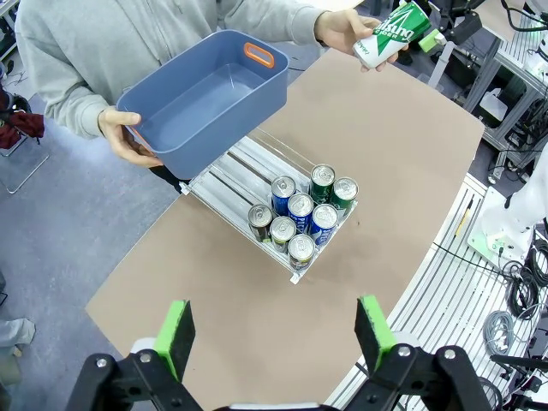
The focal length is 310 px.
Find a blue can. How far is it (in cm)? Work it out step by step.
Location: (301, 205)
Opposite edges: (288, 213), (312, 213)
Apparent size = 312 - 288 = 24 px
True size ≈ 4.5 cm
Distance from the camera = focal length * true size / apparent size = 310 * 4.5 / 24 = 58.1 cm
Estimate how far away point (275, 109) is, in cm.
55.5
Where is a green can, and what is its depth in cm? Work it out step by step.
Location: (322, 175)
Opposite edges: (311, 183), (332, 185)
Apparent size = sqrt((332 - 311)^2 + (185 - 183)^2) = 21 px
True size ≈ 4.4 cm
Distance from the camera = focal length * true size / apparent size = 310 * 4.4 / 21 = 65.0 cm
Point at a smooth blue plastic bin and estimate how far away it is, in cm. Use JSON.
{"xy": [221, 87], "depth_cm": 59.5}
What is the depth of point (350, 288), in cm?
68.0
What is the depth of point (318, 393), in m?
0.594
